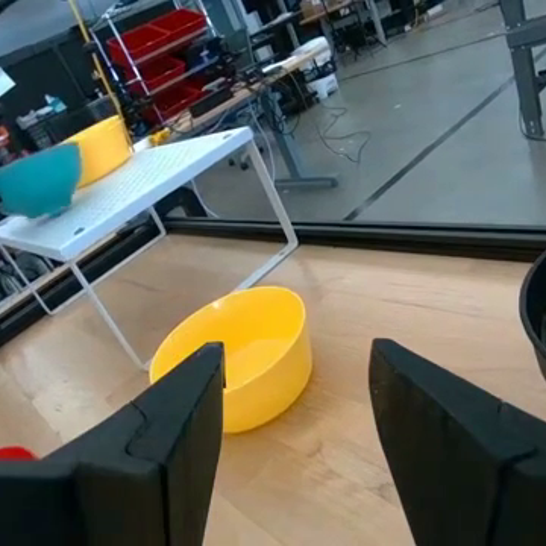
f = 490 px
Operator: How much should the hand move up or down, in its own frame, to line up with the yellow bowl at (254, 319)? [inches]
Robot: down: 4 inches
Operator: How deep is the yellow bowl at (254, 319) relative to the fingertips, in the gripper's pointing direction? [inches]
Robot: 10 inches
